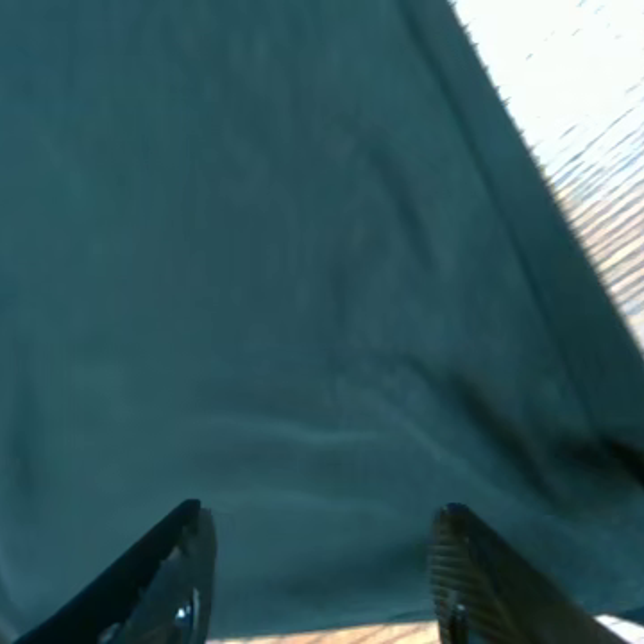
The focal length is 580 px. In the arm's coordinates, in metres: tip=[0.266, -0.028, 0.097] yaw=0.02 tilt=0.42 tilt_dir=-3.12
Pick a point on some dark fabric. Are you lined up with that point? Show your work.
Dark fabric: pixel (172, 267)
Where the gripper would land: (459, 301)
Gap right in the image ≈ -0.113 m
Gap up in the image ≈ -0.006 m, ignoring height (the point only appears above the landing spot because of the viewpoint)
Image right, in the arm's axes = (cos(yaw), sin(yaw)) = (cos(0.02), sin(0.02)) = (1.000, 0.020)
Image up, in the arm's axes = (-sin(yaw), cos(yaw)) = (-0.020, 1.000)
Move = gap right · image right + gap up · image up = -0.113 · (1.000, 0.020) + (-0.006) · (-0.020, 1.000) = (-0.113, -0.008) m
Target = tip + move = (0.266, -0.028) + (-0.113, -0.008) = (0.153, -0.036) m
Distance to move = √((-0.113)² + (-0.008)²) = 0.113 m
Lined up (within 0.02 m)? 0.113 ≥ 0.02, so no
